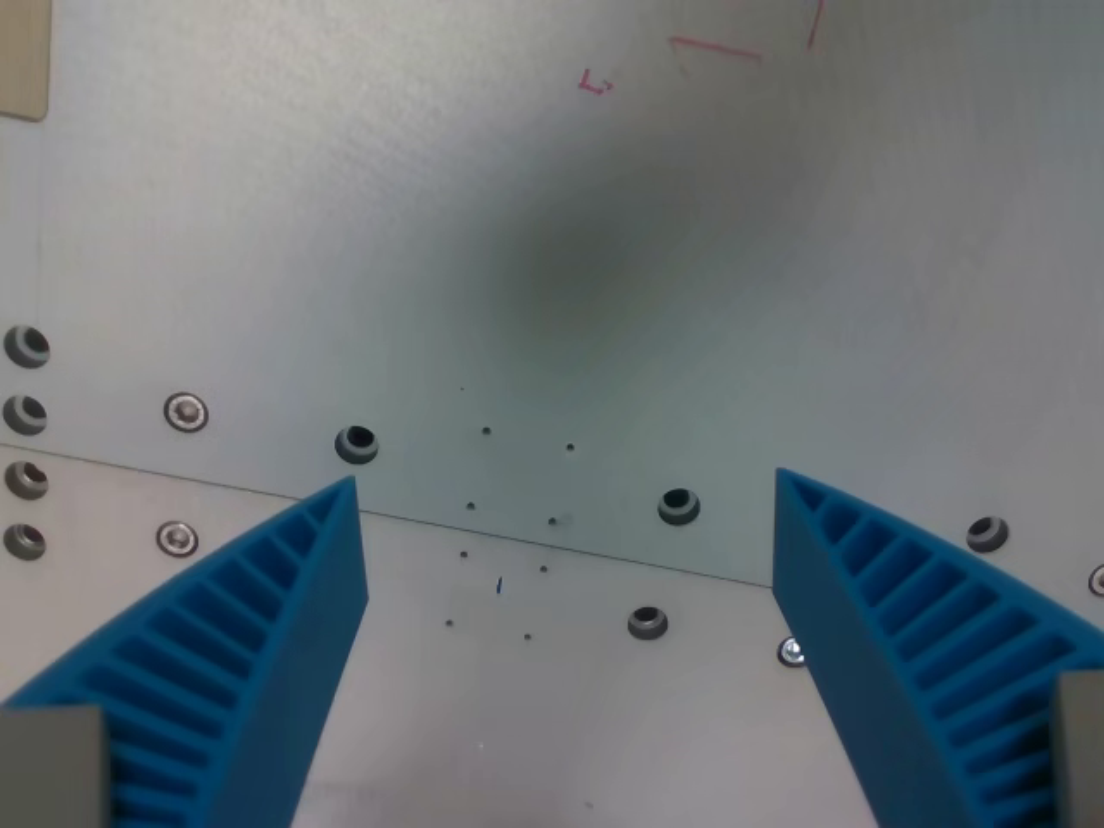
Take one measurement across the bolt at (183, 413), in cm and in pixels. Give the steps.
True size ≈ 1.9 cm
Opposite edges: (164, 413), (207, 413)
Size in pixels = 207 − 164 = 43 px
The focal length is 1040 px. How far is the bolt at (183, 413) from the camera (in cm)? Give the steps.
Depth = focal length × true size / size in pixels = 1040 × 1.9 / 43 = 46.0 cm
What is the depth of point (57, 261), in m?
0.444
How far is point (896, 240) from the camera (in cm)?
44.2
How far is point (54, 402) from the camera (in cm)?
47.2
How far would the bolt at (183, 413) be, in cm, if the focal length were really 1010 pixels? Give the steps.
Depth = focal length × true size / size in pixels = 1010 × 1.9 / 43 = 44.6 cm
